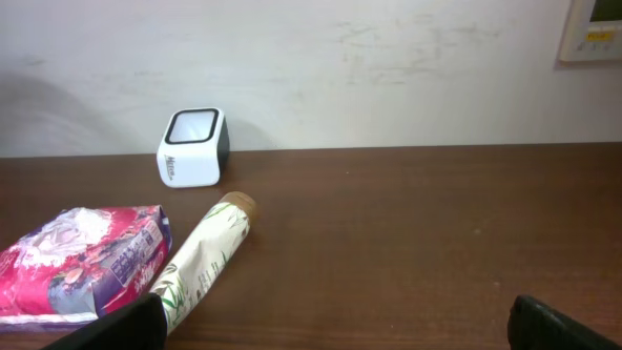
Q: How far forward, along the gripper's axis, is the pink packet @ [80, 267] from the tips of the jaws?
A: ~15.7cm.
Q: Exercise: find the lateral displacement from the fingertips to the pink packet @ [80, 267].
A: 21.3cm left.
